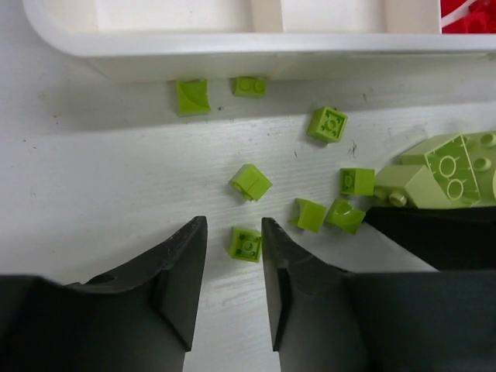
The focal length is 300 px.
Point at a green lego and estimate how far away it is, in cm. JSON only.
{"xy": [328, 124], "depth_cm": 17.1}
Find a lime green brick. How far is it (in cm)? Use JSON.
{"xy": [346, 217], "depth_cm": 18.2}
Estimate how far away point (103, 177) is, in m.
0.153
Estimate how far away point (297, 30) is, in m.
0.171
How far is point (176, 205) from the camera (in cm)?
16.3
